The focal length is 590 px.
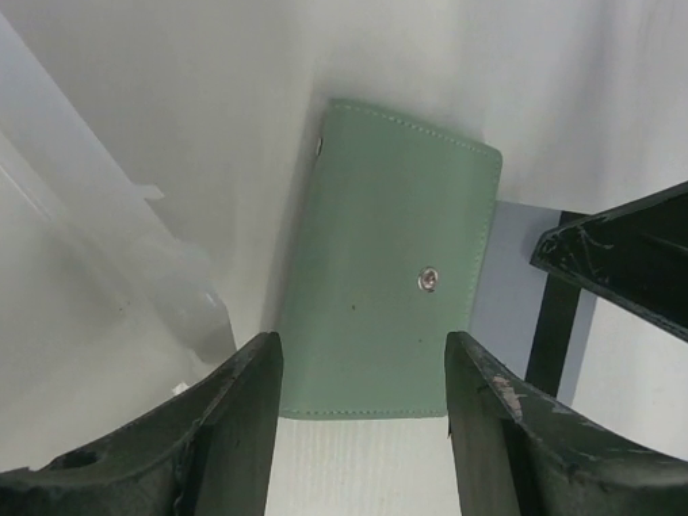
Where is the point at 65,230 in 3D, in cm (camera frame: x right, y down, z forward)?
(-7.5, -0.7, 16.2)

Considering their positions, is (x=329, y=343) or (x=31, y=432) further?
(x=329, y=343)

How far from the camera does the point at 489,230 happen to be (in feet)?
0.74

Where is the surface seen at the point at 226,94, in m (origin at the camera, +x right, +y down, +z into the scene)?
(-0.035, -0.049, 0.179)

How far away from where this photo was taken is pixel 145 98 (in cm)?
16.8

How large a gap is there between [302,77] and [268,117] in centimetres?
1.8

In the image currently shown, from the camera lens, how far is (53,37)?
15.5cm

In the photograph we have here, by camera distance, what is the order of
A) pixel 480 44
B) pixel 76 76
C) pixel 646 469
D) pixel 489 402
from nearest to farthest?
1. pixel 646 469
2. pixel 489 402
3. pixel 76 76
4. pixel 480 44

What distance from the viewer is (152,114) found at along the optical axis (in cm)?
16.9

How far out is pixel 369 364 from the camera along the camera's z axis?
20.7 cm

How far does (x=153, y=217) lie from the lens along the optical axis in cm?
17.3

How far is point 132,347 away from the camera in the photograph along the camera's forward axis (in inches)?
6.89

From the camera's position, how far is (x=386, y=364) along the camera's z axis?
211 mm

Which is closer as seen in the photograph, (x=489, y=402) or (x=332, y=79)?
(x=489, y=402)

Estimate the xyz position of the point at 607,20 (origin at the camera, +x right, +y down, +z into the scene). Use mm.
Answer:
(122, -109, 266)

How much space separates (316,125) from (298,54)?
2.3 cm

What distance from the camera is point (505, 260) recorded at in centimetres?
22.4

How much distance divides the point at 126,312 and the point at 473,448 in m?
0.11

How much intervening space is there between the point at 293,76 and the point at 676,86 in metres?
0.22

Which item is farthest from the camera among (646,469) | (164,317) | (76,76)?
(164,317)

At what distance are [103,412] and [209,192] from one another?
7.2 cm

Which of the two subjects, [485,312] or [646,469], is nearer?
[646,469]

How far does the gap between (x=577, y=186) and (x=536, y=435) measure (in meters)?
0.21
